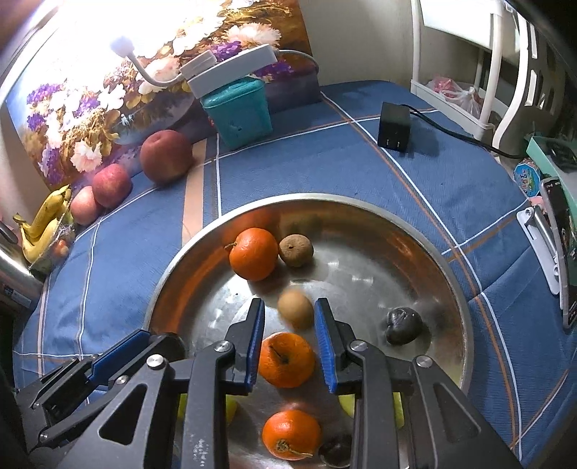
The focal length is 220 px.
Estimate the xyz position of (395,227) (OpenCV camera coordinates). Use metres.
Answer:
(0.077, -0.015, 0.144)

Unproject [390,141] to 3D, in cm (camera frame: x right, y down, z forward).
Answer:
(12.1, -12.6, 21.9)

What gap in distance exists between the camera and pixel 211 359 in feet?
0.228

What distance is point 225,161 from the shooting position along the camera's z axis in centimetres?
26.7

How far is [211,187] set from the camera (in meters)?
0.244

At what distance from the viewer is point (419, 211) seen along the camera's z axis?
0.181m

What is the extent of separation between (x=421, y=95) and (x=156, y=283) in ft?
1.933

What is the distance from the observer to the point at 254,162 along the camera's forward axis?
9.96 inches

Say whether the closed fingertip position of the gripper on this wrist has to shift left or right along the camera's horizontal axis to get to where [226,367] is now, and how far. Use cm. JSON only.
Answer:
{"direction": "left", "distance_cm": 2.3}

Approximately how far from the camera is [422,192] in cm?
19.1

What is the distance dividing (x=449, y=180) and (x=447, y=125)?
0.152 metres

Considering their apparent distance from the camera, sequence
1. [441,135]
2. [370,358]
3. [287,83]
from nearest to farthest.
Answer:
[370,358], [441,135], [287,83]

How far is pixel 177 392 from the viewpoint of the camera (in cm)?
6.2

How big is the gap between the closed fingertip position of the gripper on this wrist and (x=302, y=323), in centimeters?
2.7

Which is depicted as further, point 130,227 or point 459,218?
point 130,227

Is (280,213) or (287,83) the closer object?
(280,213)

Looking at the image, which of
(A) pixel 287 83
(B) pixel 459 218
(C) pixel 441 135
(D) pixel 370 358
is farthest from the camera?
(A) pixel 287 83

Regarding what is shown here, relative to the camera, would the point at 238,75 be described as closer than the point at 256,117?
Yes

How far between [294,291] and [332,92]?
14.97 inches

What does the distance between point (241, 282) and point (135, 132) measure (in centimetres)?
32.6

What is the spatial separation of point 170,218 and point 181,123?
0.592 feet

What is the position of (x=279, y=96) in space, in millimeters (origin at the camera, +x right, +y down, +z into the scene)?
(-13, -246, 298)

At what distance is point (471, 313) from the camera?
0.126m

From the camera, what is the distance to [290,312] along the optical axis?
0.148m

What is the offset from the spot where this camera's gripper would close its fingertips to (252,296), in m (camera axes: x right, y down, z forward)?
(-0.029, 0.002, 0.044)

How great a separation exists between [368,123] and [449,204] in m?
0.167

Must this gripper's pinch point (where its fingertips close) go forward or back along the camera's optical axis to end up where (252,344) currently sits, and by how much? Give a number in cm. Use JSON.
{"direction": "back", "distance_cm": 4.7}
